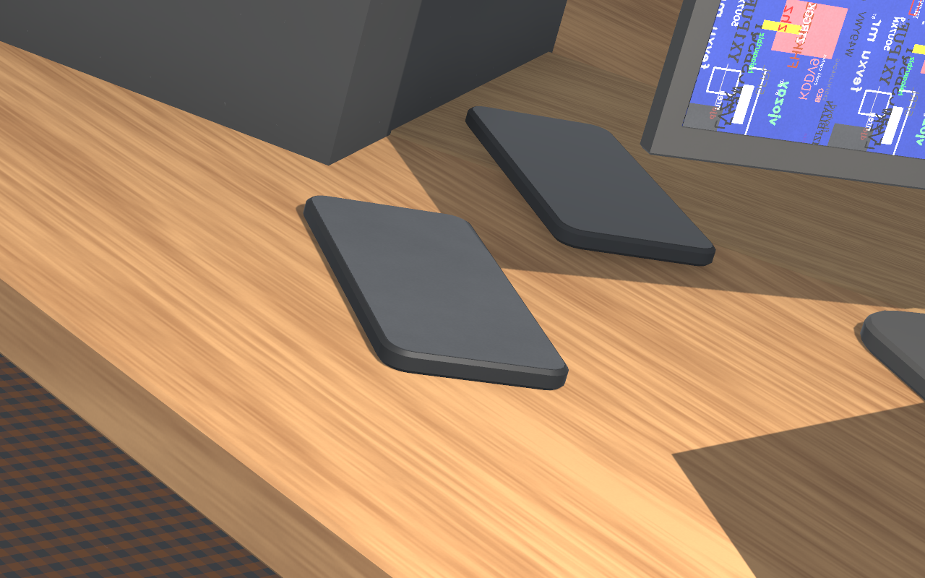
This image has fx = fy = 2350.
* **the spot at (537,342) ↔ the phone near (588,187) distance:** 19.2 centimeters
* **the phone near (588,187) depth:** 102.4 centimeters
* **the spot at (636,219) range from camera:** 100.0 centimeters
